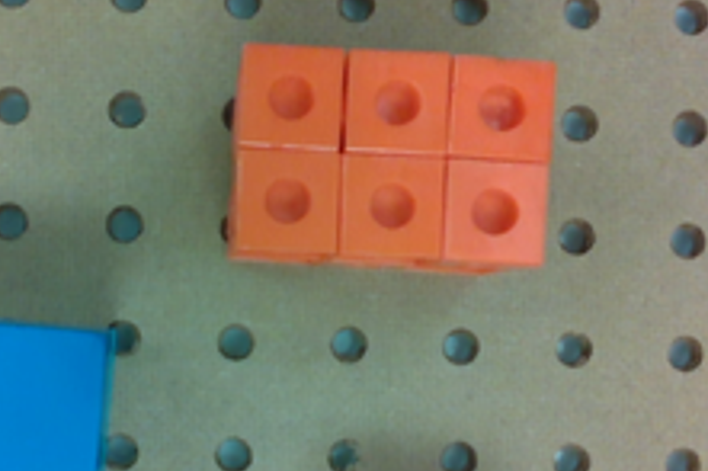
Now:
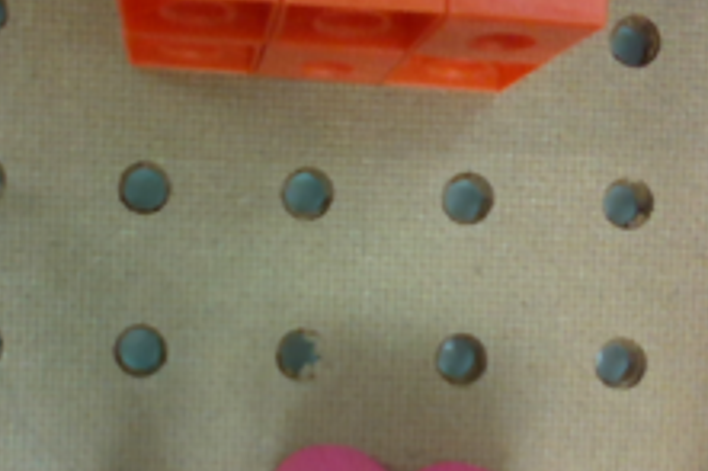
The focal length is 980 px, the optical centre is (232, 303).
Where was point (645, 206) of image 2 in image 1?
[586, 350]
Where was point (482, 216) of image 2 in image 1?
[471, 359]
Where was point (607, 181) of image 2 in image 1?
[558, 334]
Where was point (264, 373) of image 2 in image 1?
[320, 470]
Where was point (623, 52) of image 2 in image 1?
[568, 242]
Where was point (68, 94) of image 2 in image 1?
[184, 279]
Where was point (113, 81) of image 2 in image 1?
[214, 270]
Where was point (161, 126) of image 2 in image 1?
[247, 300]
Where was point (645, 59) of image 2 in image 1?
[584, 248]
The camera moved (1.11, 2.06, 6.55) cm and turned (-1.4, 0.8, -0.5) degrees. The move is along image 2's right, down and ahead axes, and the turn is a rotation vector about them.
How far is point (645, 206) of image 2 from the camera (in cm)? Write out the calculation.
Match in image 1: (586, 350)
Lens distortion: small
With the camera's turn undone = (586, 350) rotated by (1.4, -0.8, 0.5) degrees = (570, 329)
Shift in y = 329 - 206 = 123 px
Pixels from centre = 329 - 303 = 26 px
Depth = (focal length * move down - pixels from centre * move ahead) / shift = (980 * 2.06 - 26 * 6.55) / 123 = (2018.8 - 170.3) / 123 = 1848.5 / 123 = 15.0 cm
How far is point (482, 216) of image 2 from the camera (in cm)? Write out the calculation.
Match in image 1: (471, 359)
Lens distortion: small
With the camera's turn undone = (471, 359) rotated by (1.4, -0.8, 0.5) degrees = (456, 337)
Shift in y = 337 - 216 = 121 px
Pixels from centre = 337 - 303 = 34 px
Depth = (focal length * move down - pixels from centre * move ahead) / shift = (980 * 2.06 - 34 * 6.55) / 121 = (2018.8 - 222.7) / 121 = 1796.1 / 121 = 14.8 cm
